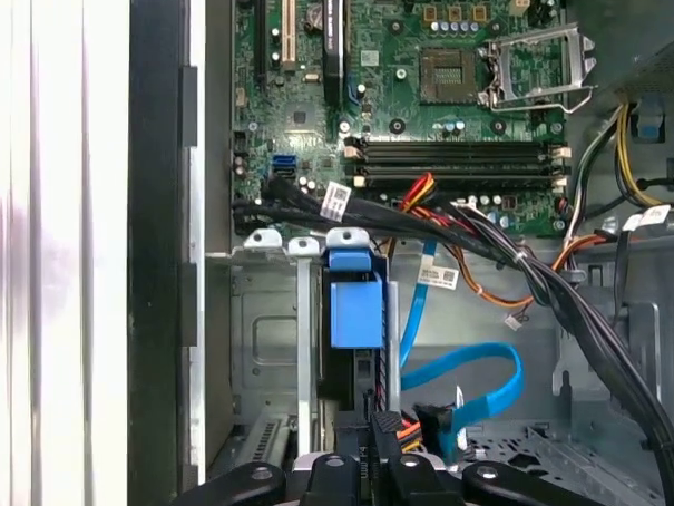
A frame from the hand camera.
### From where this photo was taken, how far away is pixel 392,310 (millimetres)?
Approximately 189 millimetres.

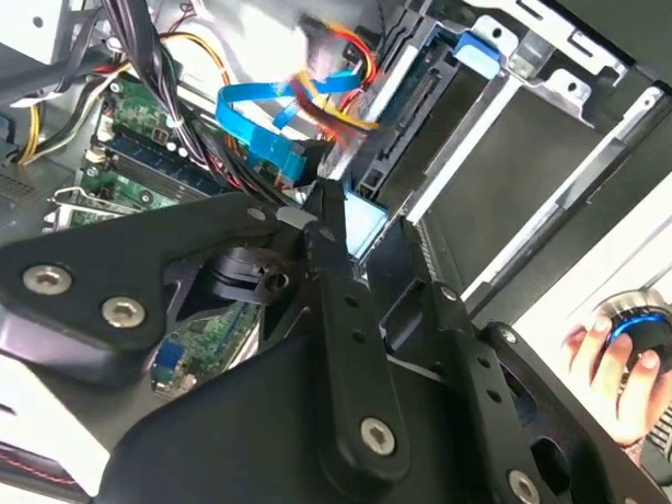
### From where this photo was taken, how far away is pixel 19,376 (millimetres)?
Approximately 61 millimetres.

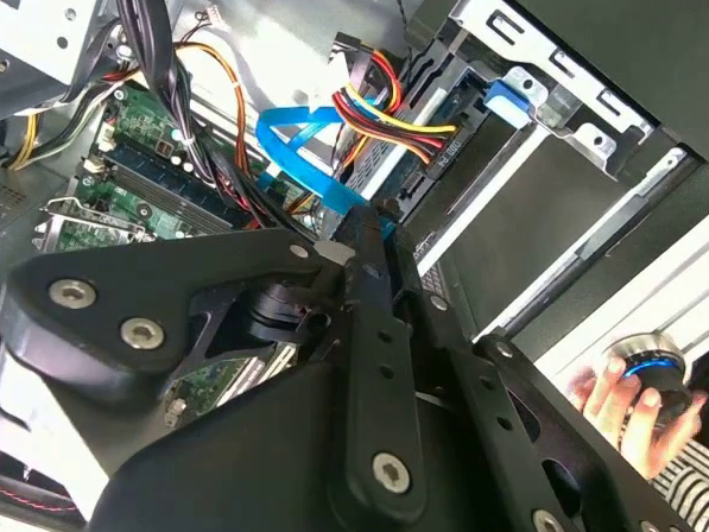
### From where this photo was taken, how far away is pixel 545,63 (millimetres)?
Approximately 152 millimetres.

